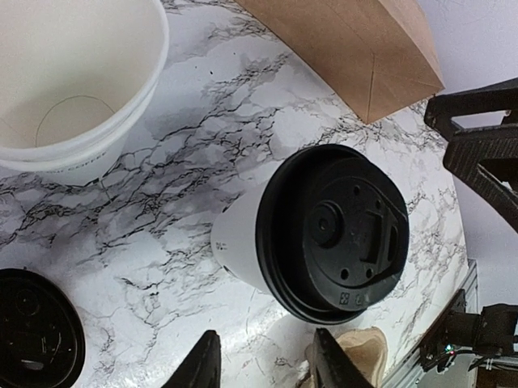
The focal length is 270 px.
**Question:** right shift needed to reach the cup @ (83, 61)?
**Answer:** No

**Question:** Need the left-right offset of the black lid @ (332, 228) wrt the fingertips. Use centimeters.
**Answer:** right: 2.8

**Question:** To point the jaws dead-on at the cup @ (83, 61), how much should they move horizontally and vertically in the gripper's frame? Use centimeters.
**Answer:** left: 10.6, up: 11.0

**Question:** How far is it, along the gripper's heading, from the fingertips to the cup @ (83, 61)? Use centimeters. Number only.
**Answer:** 8.1

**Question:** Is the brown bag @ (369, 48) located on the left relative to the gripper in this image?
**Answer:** No

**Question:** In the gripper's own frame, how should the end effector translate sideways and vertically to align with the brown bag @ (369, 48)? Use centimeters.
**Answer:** right: 10.9, up: 13.1

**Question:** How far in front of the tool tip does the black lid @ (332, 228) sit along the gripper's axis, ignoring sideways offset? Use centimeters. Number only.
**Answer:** 3.6

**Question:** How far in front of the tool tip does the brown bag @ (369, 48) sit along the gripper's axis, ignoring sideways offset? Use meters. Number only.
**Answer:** 0.226

